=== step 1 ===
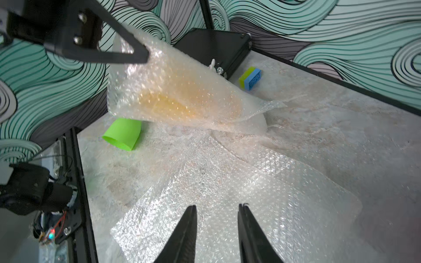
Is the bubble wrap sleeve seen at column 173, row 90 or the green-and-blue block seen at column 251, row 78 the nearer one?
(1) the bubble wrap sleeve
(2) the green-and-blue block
(1)
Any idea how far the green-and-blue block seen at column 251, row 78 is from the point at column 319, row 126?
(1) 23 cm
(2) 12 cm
(1)
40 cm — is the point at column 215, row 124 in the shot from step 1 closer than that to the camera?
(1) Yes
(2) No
(1)
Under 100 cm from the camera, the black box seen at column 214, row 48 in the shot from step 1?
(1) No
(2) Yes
(2)
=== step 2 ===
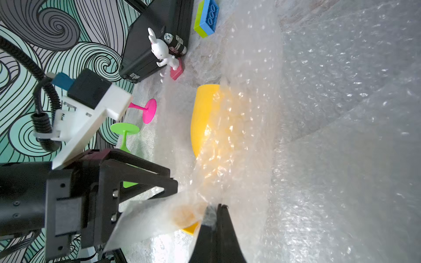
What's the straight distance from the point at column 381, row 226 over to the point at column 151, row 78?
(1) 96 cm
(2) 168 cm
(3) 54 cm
(3)
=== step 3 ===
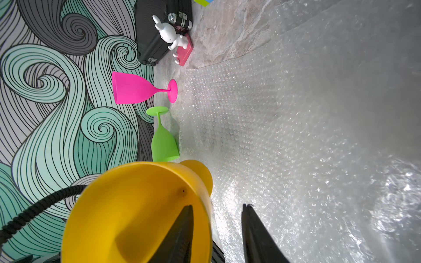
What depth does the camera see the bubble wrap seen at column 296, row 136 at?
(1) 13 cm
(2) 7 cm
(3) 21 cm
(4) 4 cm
(3)
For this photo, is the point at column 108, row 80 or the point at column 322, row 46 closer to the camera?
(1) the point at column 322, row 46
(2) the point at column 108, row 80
(1)
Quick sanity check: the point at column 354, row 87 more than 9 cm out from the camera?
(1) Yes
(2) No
(1)
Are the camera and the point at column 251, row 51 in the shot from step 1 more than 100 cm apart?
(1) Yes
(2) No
(2)
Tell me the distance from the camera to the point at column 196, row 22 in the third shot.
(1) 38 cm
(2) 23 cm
(1)
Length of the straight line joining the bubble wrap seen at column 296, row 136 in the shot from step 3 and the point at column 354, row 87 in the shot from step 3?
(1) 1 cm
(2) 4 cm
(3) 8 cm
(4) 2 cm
(3)
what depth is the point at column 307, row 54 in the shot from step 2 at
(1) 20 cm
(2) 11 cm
(1)
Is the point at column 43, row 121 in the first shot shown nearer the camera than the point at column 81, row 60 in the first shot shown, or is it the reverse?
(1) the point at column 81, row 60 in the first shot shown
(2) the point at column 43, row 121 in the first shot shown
(1)
